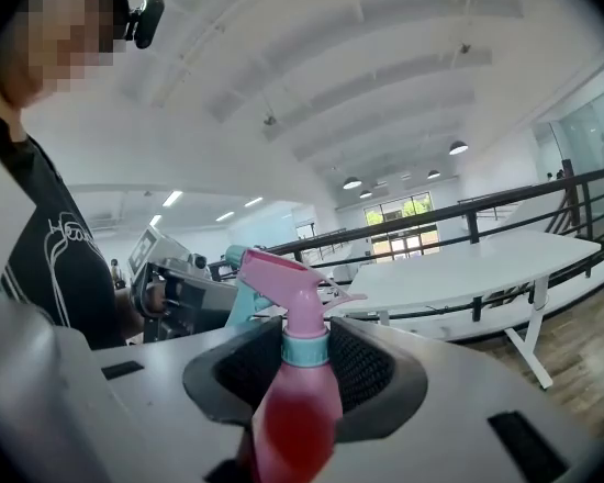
Measured point to point, the surface at (431, 189) and the surface at (166, 171) are 929 cm apart.
The surface at (431, 189) is more remote from the camera than the surface at (398, 127) by 207 cm.
Relative to the camera, the surface at (355, 167) sits at a depth of 652 cm.
In the real scene, the surface at (293, 171) and the surface at (249, 157) are separated by 185 cm, point to point.
